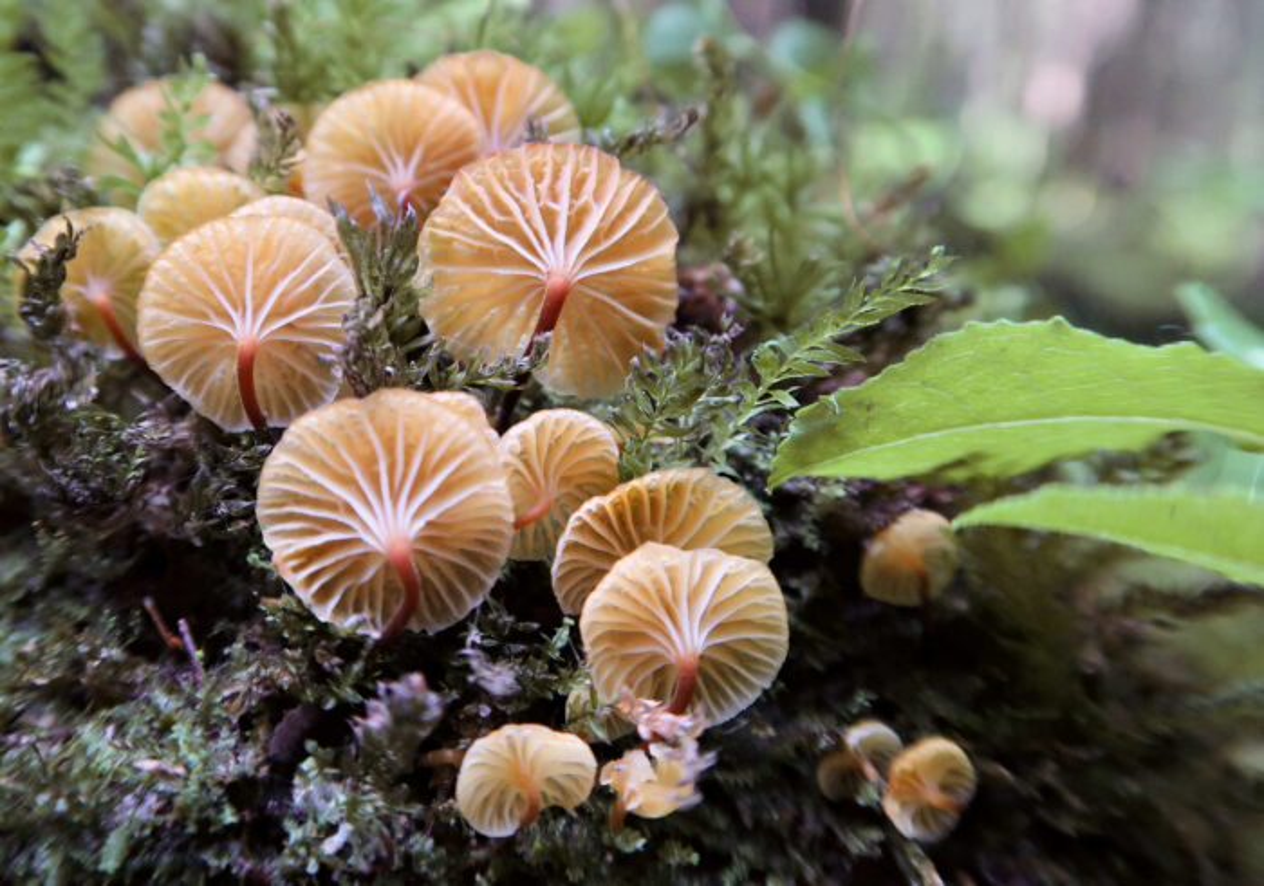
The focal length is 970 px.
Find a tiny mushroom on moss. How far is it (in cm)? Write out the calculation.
Position in the image: (387, 511)
Opposite edges: (259, 482), (511, 536)
Size in pixels = √((511 − 259)² + (536 − 482)²) = 258 px
Real size ≈ 1.4 cm
Depth = focal length × real size ÷ size in pixels = 970 × 1.4 ÷ 258 = 5.3 cm
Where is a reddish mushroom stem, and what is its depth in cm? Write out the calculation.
Position in the image: (542, 329)
Opposite edges: (499, 432), (564, 271)
Size in pixels = √((564 − 499)² + (432 − 271)²) = 174 px
Real size ≈ 1.1 cm
Depth = focal length × real size ÷ size in pixels = 970 × 1.1 ÷ 174 = 6.1 cm
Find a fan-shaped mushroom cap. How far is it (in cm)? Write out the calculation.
Position in the image: (551, 264)
Opposite edges: (428, 219), (674, 311)
Size in pixels = √((674 − 428)² + (311 − 219)²) = 263 px
Real size ≈ 1.6 cm
Depth = focal length × real size ÷ size in pixels = 970 × 1.6 ÷ 263 = 5.9 cm
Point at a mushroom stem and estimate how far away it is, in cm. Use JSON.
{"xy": [408, 587], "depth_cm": 5.2}
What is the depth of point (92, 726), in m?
0.056
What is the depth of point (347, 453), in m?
0.051
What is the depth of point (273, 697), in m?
0.057
